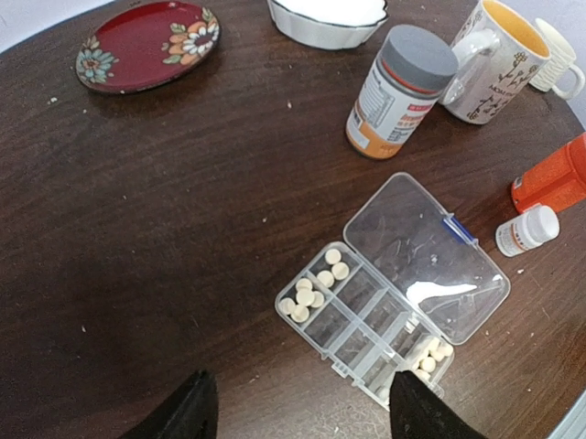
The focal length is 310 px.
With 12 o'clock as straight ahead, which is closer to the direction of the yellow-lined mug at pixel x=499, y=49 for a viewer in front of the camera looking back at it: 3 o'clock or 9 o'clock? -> 9 o'clock
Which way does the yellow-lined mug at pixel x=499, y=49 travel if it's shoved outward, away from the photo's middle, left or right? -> right
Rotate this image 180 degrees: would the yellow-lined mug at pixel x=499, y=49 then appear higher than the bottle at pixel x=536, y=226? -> no
